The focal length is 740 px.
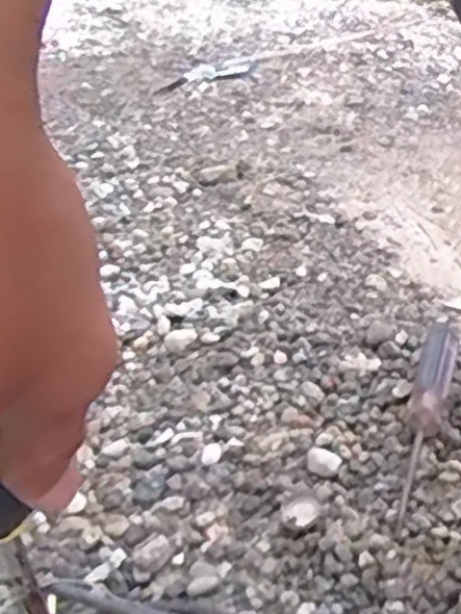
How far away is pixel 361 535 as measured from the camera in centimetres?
50.5

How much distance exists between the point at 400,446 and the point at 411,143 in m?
0.584

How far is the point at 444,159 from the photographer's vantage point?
0.964 m

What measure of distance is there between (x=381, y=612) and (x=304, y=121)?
0.803m

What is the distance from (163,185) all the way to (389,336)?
41.5 cm

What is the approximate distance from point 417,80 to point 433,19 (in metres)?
0.347

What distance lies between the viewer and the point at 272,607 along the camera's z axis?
48.2cm

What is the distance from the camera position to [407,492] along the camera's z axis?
20.85 inches

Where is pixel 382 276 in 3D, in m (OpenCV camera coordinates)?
(0.157, -0.033, 0.755)

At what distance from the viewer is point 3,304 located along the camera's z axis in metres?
0.148

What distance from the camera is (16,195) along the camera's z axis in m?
0.147

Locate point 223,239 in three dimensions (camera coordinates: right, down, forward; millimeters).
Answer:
(-6, -78, 838)

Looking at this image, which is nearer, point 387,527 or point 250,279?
point 387,527

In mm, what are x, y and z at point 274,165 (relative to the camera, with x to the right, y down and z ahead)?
(59, -192, 985)

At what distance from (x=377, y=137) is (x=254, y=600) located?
716 millimetres

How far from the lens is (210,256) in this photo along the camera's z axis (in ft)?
2.680

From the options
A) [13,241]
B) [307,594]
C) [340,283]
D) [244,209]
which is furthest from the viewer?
[244,209]

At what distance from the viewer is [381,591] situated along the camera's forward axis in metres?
0.472

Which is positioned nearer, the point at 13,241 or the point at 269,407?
the point at 13,241

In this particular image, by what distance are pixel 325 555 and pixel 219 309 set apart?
0.962 ft

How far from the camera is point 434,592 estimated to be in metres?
0.462

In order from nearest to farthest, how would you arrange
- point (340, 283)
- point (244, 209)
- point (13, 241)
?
1. point (13, 241)
2. point (340, 283)
3. point (244, 209)

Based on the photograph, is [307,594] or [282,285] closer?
[307,594]
